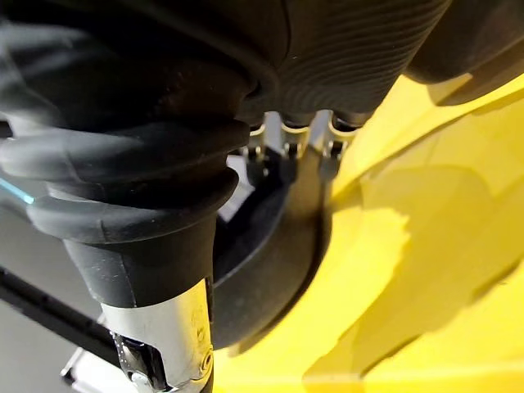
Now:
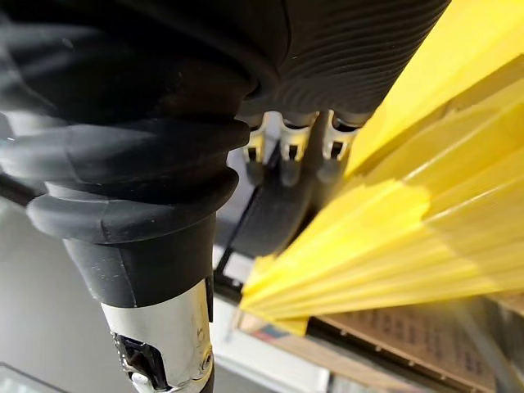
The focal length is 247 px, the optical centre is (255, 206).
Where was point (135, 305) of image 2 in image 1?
on the gripper
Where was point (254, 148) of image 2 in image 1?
on the gripper
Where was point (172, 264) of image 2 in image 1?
on the gripper
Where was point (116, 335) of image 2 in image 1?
on the gripper
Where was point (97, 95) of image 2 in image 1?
on the gripper
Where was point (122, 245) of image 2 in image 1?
on the gripper
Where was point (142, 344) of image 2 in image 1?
on the gripper
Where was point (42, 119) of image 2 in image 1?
on the gripper
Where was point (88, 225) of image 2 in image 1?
on the gripper
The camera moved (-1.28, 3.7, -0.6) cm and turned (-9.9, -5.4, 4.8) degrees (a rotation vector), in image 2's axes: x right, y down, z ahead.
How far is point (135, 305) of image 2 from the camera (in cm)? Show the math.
Match in image 1: it moves with the camera, so can't triangulate
Depth ≈ 8.3 cm
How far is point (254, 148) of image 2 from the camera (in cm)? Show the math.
Match in image 1: it moves with the camera, so can't triangulate
Depth ≈ 15.6 cm
